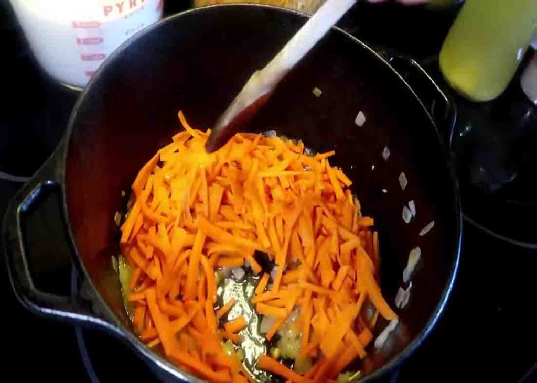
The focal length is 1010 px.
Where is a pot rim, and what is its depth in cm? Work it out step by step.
Location: (130, 335)
Edge pixels: (69, 122), (452, 283)
Span in the image = sqrt((452 - 69)^2 + (283 - 122)^2) = 415 px
True span ≈ 23.3 cm
Depth = focal length * true span / span in the image = 1010 * 23.3 / 415 = 56.7 cm
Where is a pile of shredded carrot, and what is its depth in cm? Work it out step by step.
Location: (229, 234)
Edge pixels: (133, 198), (393, 318)
Span in the image = sqrt((393 - 133)^2 + (318 - 198)^2) = 286 px
True span ≈ 19.3 cm
Depth = focal length * true span / span in the image = 1010 * 19.3 / 286 = 68.2 cm
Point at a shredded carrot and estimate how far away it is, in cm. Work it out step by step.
Location: (278, 368)
Edge pixels: (258, 359), (303, 381)
Span in the image = sqrt((303 - 258)^2 + (381 - 359)^2) = 50 px
True span ≈ 3.1 cm
Depth = focal length * true span / span in the image = 1010 * 3.1 / 50 = 62.6 cm
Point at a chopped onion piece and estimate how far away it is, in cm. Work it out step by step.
Location: (411, 263)
Edge pixels: (404, 282), (418, 247)
Span in the image = sqrt((418 - 404)^2 + (282 - 247)^2) = 38 px
True span ≈ 2.5 cm
Depth = focal length * true span / span in the image = 1010 * 2.5 / 38 = 66.4 cm
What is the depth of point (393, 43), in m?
0.753
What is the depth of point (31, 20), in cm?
64.9
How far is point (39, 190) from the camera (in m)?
0.566
